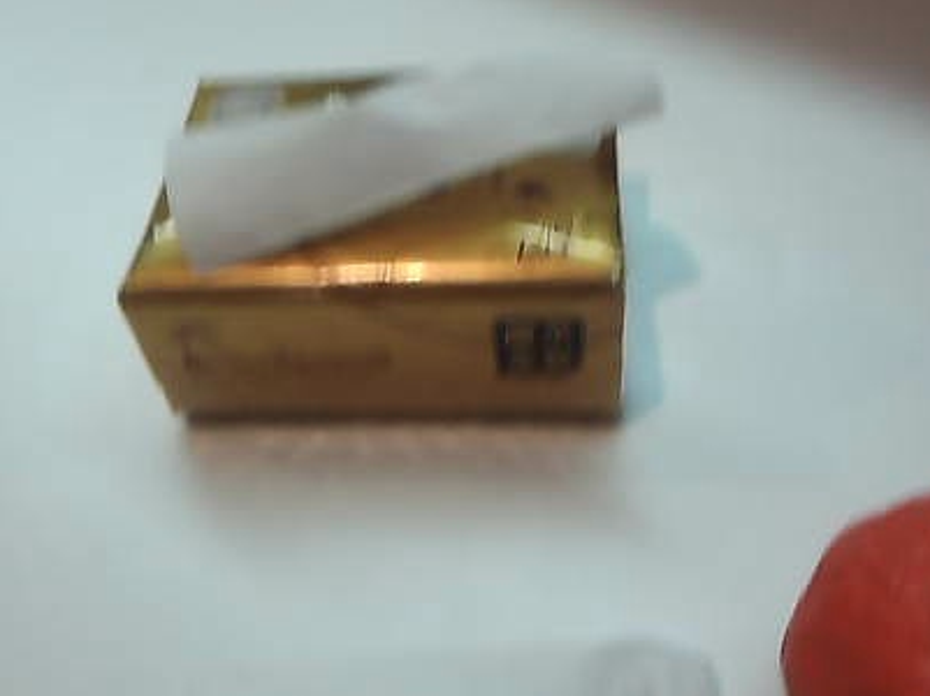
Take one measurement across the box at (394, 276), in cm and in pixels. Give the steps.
Physical size ≈ 12.8 cm
Opposite edges: (128, 276), (622, 276)
Apparent size = 622 - 128 = 494 px
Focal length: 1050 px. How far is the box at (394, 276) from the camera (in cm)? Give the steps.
Depth = focal length × physical size / apparent size = 1050 × 12.8 / 494 = 27.2 cm
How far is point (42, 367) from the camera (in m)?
0.342
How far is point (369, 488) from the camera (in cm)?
29.8
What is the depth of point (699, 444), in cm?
29.6
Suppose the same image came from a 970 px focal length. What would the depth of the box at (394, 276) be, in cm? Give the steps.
Depth = focal length × physical size / apparent size = 970 × 12.8 / 494 = 25.1 cm
